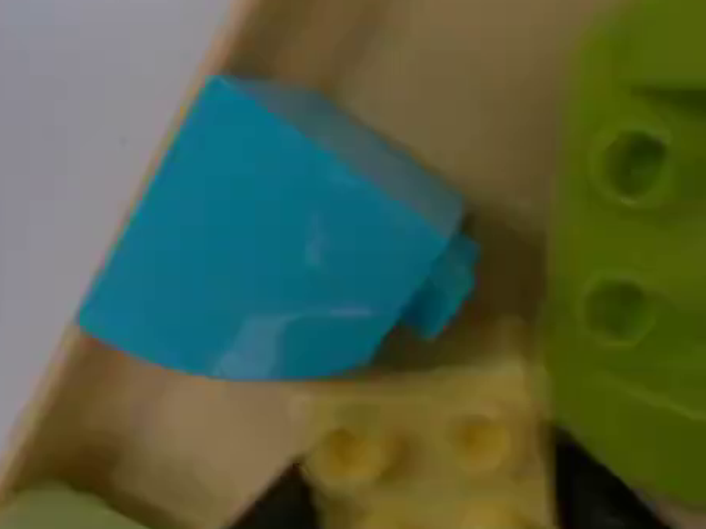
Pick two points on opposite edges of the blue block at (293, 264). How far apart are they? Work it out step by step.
Real size ~ 2.9 cm
Edge pixels: (150, 184), (395, 321)
Size in pixels = sqrt((395 - 150)**2 + (321 - 184)**2) = 281 px
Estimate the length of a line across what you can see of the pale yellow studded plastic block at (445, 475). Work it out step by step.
Real size ~ 2.9 cm
Edge pixels: (318, 490), (548, 464)
Size in pixels = sqrt((548 - 318)**2 + (490 - 464)**2) = 231 px
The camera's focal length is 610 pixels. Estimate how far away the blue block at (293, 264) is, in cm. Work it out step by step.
Depth = focal length * real size / size in pixels = 610 * 2.9 / 281 = 6.3 cm
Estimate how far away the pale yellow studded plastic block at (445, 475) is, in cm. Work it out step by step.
Depth = focal length * real size / size in pixels = 610 * 2.9 / 231 = 7.7 cm
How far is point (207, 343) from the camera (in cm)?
6.7
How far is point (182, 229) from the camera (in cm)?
6.4
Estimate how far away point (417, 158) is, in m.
0.093
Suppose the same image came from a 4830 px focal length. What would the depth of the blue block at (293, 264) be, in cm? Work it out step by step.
Depth = focal length * real size / size in pixels = 4830 * 2.9 / 281 = 49.8 cm
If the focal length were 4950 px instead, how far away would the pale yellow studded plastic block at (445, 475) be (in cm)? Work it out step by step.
Depth = focal length * real size / size in pixels = 4950 * 2.9 / 231 = 62.1 cm
